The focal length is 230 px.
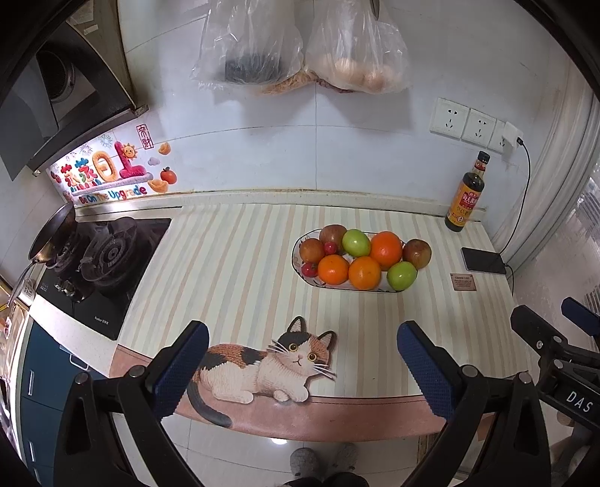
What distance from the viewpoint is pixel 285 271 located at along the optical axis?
20.03 inches

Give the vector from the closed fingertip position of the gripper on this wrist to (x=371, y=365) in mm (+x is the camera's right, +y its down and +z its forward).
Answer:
(129, 167, 242)

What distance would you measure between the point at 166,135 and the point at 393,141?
584mm

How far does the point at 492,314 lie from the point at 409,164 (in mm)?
433

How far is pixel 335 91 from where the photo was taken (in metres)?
0.389

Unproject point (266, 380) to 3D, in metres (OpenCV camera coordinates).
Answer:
(-0.062, 0.224, 0.364)

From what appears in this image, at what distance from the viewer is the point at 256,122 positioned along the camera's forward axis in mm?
463

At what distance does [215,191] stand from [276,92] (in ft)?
1.198

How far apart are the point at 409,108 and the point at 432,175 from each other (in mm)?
203

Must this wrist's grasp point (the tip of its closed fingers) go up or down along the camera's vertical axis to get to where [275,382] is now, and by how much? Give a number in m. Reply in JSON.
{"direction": "down", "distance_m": 0.191}

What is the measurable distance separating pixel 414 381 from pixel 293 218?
1.592 feet

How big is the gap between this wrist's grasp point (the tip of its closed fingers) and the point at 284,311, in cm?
32.9

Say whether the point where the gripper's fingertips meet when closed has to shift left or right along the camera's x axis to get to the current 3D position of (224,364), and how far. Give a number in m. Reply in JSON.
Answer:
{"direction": "left", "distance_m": 0.145}

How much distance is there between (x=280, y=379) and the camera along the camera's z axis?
36.5 cm

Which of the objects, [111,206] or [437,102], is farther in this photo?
[111,206]

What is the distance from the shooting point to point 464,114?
1.166 feet

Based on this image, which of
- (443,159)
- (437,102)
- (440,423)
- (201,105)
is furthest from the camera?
(443,159)

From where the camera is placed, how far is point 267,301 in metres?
0.464

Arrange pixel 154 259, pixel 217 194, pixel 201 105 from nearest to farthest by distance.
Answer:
1. pixel 201 105
2. pixel 154 259
3. pixel 217 194

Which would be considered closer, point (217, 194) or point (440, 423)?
point (440, 423)

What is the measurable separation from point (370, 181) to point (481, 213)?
0.406 metres

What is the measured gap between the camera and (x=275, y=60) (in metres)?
0.278

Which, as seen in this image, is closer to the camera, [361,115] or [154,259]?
[361,115]

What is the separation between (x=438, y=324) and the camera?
0.407 m

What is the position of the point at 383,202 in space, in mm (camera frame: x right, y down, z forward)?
(229, -146, 605)

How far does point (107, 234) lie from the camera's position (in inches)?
21.91

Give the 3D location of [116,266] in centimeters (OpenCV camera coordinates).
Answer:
(-51.9, 3.2, 49.2)
